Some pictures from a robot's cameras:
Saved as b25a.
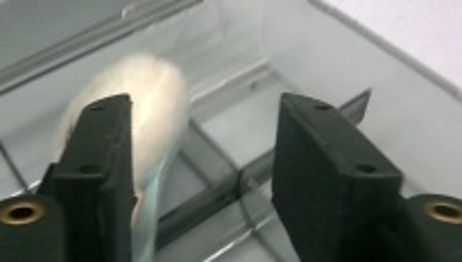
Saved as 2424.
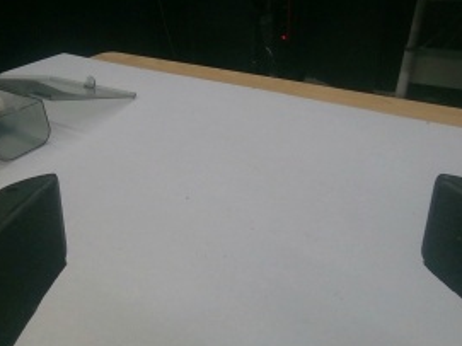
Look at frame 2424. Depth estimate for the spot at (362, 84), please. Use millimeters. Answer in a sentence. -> The spot at (362, 84) lies at roughly 1860 millimeters from the camera.
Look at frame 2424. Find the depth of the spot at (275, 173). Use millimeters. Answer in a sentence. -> Measured from the camera, the spot at (275, 173) is 312 millimeters away.
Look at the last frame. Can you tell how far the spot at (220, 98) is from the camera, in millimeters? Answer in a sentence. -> As far as I can tell, the spot at (220, 98) is 451 millimeters from the camera.
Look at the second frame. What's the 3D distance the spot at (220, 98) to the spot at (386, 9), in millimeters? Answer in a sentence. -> The direct distance between the spot at (220, 98) and the spot at (386, 9) works out to 1479 millimeters.
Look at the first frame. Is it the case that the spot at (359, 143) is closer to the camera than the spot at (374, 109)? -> Yes
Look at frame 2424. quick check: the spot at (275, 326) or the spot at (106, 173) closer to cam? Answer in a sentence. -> In the depth comparison of the spot at (275, 326) and the spot at (106, 173), the closer one is the spot at (275, 326).
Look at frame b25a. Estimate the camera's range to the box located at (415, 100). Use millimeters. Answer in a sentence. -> Seen from the camera, the box located at (415, 100) lies at a depth of 170 millimeters.
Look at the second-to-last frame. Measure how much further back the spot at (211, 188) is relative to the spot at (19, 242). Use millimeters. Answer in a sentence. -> The range offset of the spot at (211, 188) beyond the spot at (19, 242) is 93 millimeters.
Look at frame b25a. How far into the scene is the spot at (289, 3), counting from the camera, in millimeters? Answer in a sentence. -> In camera coordinates, the spot at (289, 3) has a depth of 197 millimeters.
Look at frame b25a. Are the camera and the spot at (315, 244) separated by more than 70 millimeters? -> Yes
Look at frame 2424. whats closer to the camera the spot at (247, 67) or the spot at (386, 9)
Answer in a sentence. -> For the spot at (247, 67) versus the spot at (386, 9), closer to the camera is the spot at (386, 9).
